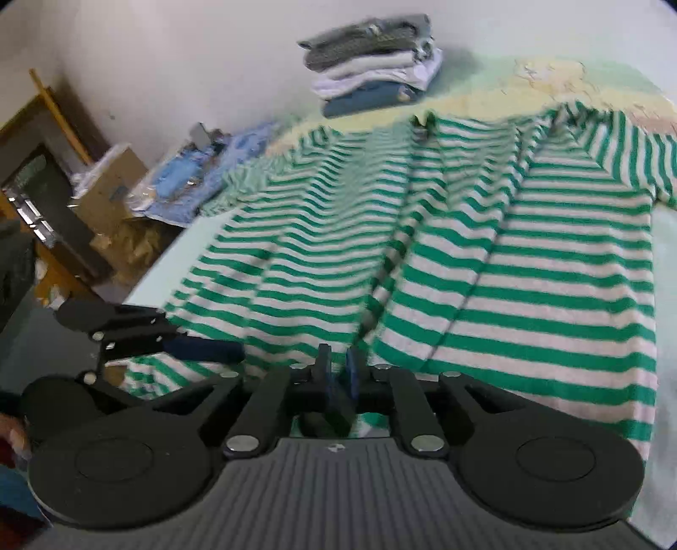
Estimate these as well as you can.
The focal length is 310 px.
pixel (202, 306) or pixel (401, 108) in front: pixel (202, 306)
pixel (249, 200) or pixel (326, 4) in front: pixel (249, 200)
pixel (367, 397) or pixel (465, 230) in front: pixel (367, 397)
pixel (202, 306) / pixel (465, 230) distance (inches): 10.2
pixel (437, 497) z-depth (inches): 1.7
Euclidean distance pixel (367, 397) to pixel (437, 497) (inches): 1.8
